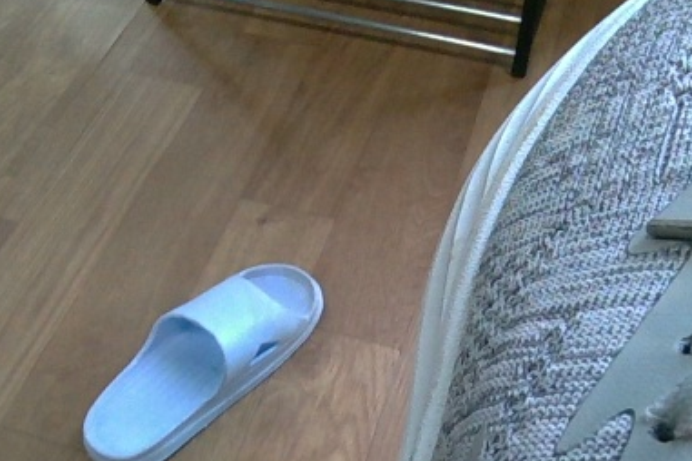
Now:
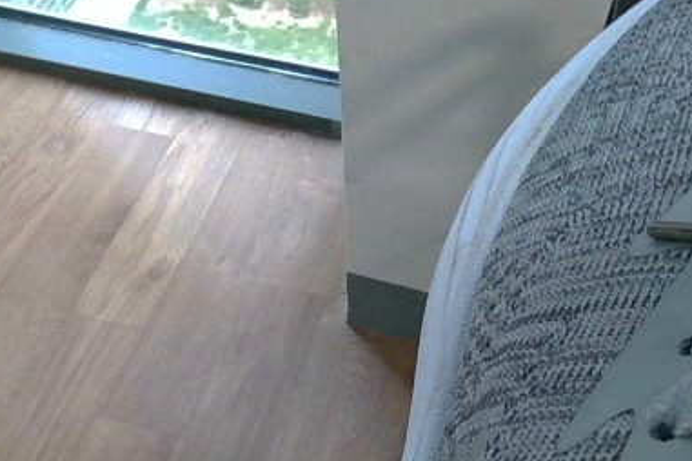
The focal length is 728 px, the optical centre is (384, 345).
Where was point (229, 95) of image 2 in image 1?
hidden
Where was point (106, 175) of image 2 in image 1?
hidden
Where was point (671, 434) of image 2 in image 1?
on the gripper
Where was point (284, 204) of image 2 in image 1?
hidden
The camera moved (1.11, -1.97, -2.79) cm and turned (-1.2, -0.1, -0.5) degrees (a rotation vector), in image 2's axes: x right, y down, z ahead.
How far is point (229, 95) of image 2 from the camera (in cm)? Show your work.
In image 1: hidden, so can't triangulate
Depth by eye: about 108.9 cm
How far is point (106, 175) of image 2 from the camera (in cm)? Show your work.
In image 1: hidden, so can't triangulate
Depth by eye: about 105.0 cm
